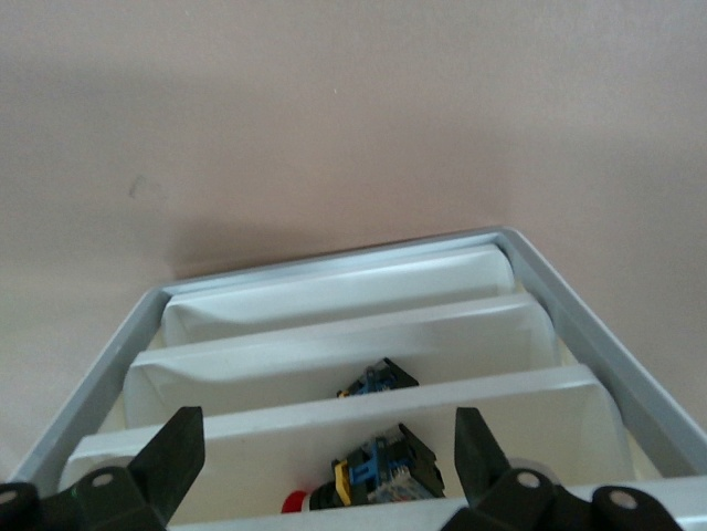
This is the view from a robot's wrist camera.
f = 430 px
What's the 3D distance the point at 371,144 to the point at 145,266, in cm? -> about 20 centimeters
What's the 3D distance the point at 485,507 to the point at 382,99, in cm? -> about 25 centimeters
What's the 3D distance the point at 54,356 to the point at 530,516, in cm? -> about 42 centimeters
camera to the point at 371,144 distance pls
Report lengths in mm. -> about 291 millimeters
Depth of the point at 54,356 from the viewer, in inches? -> about 15 inches
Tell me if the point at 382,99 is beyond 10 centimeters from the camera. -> yep
